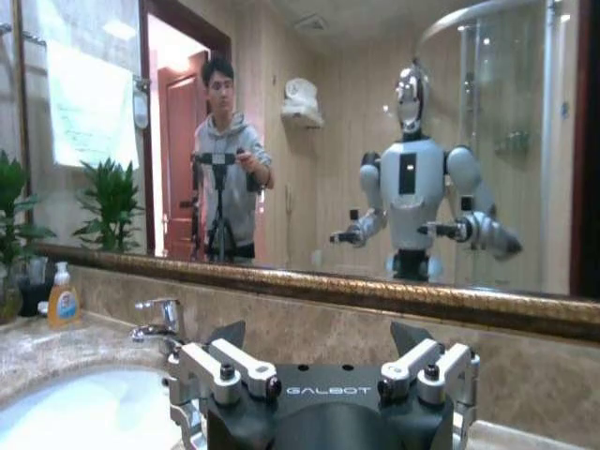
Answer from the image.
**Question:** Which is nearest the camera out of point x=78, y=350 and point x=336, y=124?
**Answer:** point x=78, y=350

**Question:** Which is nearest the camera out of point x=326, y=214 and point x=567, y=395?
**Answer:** point x=567, y=395

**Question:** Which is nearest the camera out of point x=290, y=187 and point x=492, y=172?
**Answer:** point x=492, y=172

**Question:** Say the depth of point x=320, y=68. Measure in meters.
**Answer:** 3.24

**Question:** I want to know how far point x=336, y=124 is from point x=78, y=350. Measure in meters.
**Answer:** 2.76

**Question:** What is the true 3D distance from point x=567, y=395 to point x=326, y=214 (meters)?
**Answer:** 2.77

